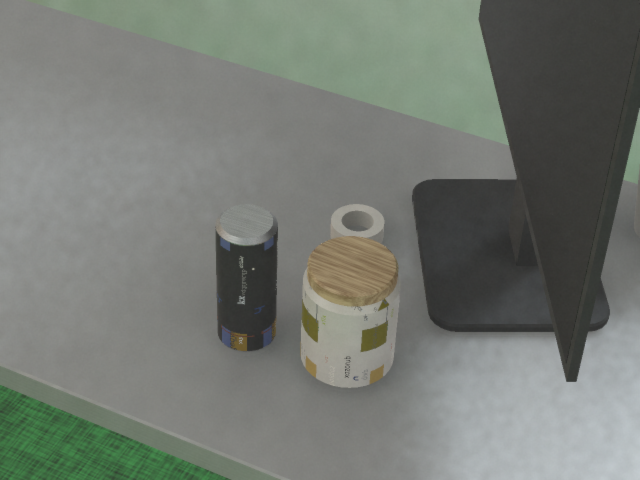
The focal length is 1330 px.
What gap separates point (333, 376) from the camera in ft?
3.776

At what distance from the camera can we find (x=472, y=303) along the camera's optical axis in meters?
1.239

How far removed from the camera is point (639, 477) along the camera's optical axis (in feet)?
3.609

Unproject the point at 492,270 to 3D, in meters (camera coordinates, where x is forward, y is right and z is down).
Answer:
(1.275, 0.165, 0.029)

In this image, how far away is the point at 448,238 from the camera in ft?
4.294

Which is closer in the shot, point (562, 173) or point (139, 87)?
point (562, 173)

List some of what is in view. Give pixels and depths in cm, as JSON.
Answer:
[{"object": "can", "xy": [246, 277], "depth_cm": 113.1}]

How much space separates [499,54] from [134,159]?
39.6cm

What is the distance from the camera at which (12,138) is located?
4.677 feet

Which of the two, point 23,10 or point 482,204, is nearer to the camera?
point 482,204

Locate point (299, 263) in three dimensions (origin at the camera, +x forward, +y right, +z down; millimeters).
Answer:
(1288, -20, 23)

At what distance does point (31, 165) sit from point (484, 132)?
69.3 centimetres

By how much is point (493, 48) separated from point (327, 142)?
21.0 centimetres

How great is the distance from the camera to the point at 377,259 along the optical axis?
1125 mm

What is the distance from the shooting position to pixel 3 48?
5.114ft

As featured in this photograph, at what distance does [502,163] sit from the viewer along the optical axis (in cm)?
142.2

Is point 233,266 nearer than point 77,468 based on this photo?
Yes

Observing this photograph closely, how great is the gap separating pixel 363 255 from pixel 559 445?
23.0cm
